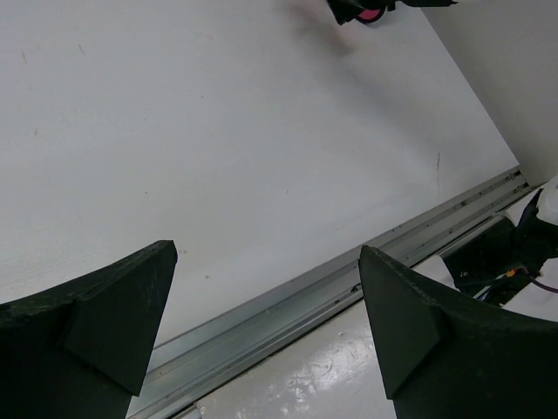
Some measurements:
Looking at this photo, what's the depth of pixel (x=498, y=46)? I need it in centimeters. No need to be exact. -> Pixel (x=498, y=46) sits about 72 cm away.
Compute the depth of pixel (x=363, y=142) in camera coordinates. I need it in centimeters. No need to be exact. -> That's 56 cm.
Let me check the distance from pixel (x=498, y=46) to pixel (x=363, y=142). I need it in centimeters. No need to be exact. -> Just about 44 cm.
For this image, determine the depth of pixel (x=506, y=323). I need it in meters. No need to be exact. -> Approximately 0.06 m.
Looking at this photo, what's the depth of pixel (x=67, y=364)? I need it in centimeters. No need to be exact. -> 7 cm.
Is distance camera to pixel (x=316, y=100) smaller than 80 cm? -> Yes
